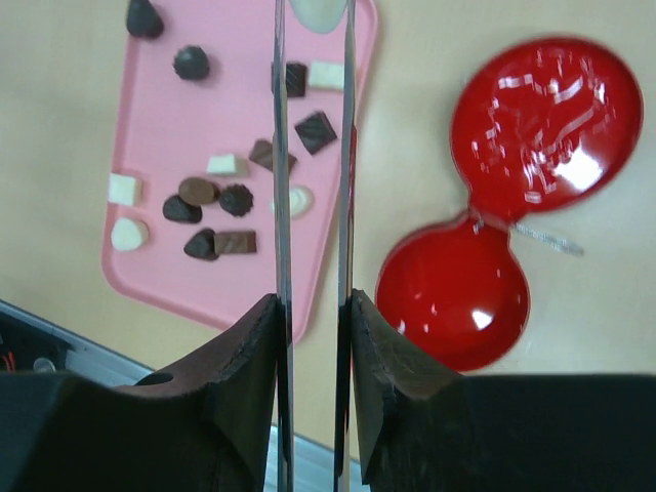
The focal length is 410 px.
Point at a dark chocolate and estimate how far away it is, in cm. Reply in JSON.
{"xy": [192, 62], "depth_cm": 32.4}
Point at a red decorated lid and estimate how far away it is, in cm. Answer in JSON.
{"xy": [547, 120], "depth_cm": 27.0}
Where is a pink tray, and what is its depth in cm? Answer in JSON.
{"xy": [176, 122], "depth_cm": 35.9}
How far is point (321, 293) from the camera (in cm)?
35.2
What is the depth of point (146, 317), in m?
0.40
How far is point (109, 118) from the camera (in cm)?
38.0
